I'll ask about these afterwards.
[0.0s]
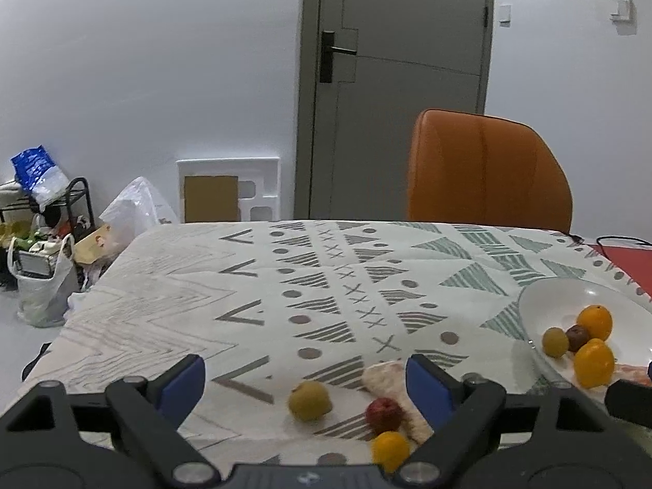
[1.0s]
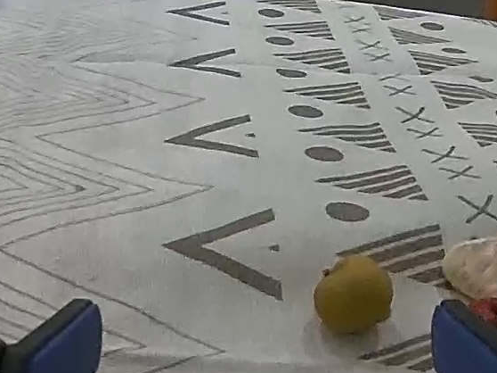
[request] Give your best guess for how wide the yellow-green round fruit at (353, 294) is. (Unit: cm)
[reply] around 2.8cm
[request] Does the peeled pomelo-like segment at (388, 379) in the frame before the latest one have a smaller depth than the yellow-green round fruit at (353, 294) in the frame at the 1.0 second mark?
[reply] no
